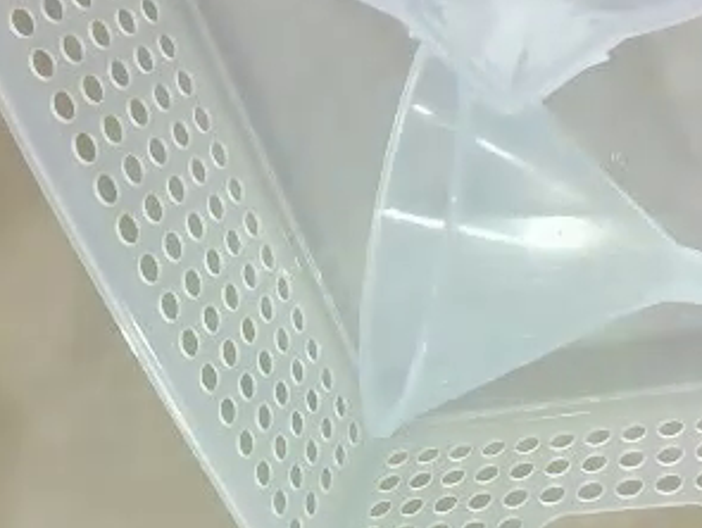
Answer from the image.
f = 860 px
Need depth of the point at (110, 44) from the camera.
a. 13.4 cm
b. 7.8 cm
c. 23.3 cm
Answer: c
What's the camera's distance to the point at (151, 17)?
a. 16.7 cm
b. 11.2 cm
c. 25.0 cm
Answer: c
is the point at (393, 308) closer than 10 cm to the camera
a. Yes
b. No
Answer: b
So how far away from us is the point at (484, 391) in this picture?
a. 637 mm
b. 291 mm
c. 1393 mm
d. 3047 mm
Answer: b
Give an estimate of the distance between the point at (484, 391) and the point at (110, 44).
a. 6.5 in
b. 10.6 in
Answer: a
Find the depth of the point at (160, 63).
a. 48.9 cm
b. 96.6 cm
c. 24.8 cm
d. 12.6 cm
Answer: c
